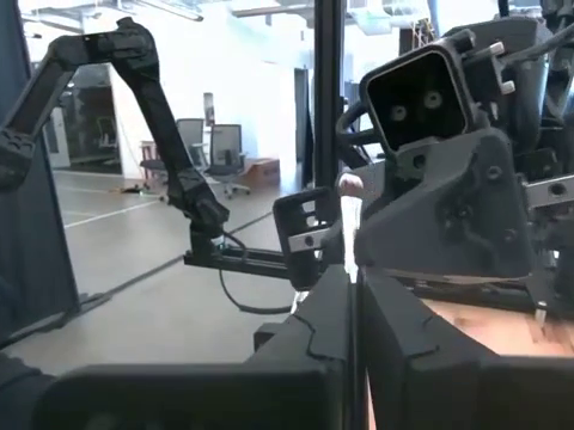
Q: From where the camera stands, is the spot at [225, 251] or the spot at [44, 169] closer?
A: spot at [225, 251]
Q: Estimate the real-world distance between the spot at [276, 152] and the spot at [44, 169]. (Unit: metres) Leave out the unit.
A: 3.36
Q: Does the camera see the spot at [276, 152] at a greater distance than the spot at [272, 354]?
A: Yes.
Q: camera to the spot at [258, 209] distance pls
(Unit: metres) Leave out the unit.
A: 4.19
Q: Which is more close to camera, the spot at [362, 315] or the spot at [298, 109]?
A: spot at [362, 315]
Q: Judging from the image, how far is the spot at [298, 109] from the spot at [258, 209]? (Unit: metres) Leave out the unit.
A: 1.63
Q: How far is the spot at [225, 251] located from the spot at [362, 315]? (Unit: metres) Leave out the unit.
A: 0.64
